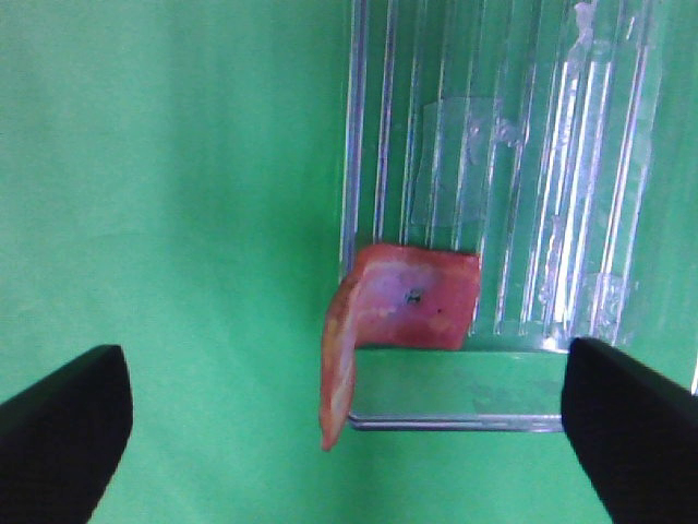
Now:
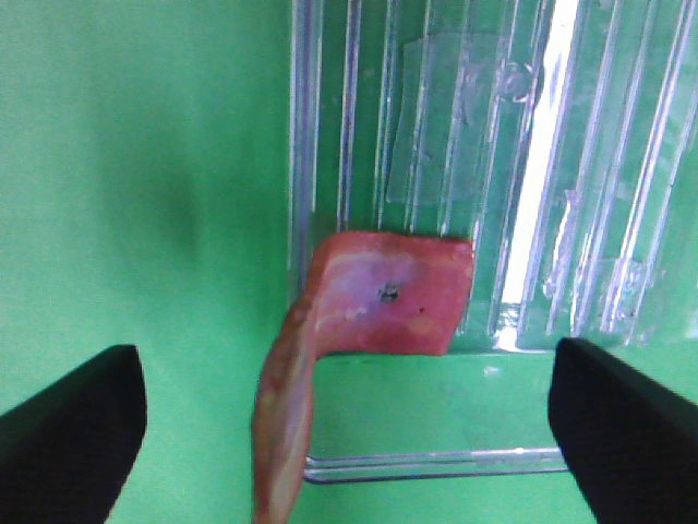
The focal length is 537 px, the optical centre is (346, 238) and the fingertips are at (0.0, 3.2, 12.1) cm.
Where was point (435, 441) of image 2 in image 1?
[450, 407]
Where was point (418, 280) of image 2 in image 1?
[436, 286]
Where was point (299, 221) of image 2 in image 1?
[344, 238]
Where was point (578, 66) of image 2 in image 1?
[556, 120]
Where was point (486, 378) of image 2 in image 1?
[492, 367]
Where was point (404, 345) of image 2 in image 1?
[426, 340]
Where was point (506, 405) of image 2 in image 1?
[507, 386]
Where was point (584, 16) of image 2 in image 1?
[557, 84]
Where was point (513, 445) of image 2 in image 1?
[511, 412]
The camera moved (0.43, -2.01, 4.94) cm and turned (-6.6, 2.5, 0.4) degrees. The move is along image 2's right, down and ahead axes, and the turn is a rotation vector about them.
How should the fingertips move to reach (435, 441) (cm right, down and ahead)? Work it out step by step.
In image 1: (450, 407)
Lens distortion: small
With the camera's turn undone = (450, 407) rotated by (6.6, -2.5, -0.4) degrees = (424, 340)
Shift in y = 340 − 441 = -101 px
Pixels from centre = 340 − 238 = 102 px
Depth = (focal length × move down − pixels from centre × move ahead) ÷ shift = (537 × (-2.01) − 102 × 4.94) ÷ (-101) = (-1079.37 − 503.88) ÷ (-101) = -1583.25 ÷ (-101) = 15.7 cm
Right of the camera = (x − centre x) × depth ÷ focal length = (435 − 346) × 15.7 ÷ 537 = 2.6 cm
Down from the camera = (y − centre y) × depth ÷ focal length = (441 − 238) × 15.7 ÷ 537 = 5.9 cm
From the fingertips = (right, down, depth) − fingertips = (2.6, 5.9, 15.7) − (0.0, 3.2, 12.1) = (2.6, 2.7, 3.6) cm
Between the fingers? no
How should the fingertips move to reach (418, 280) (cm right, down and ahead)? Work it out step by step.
In image 1: (436, 286)
Lens distortion: small
With the camera's turn undone = (436, 286) rotated by (6.6, -2.5, -0.4) degrees = (412, 223)
Shift in y = 223 − 280 = -57 px
Pixels from centre = 223 − 238 = -15 px
Depth = (focal length × move down − pixels from centre × move ahead) ÷ shift = (537 × (-2.01) − (-15) × 4.94) ÷ (-57) = (-1079.37 − (-74.1)) ÷ (-57) = -1005.27 ÷ (-57) = 17.6 cm
Right of the camera = (x − centre x) × depth ÷ focal length = (418 − 346) × 17.6 ÷ 537 = 2.4 cm
Down from the camera = (y − centre y) × depth ÷ focal length = (280 − 238) × 17.6 ÷ 537 = 1.4 cm
From the fingertips = (right, down, depth) − fingertips = (2.4, 1.4, 17.6) − (0.0, 3.2, 12.1) = (2.4, -1.8, 5.5) cm
Between the fingers? no
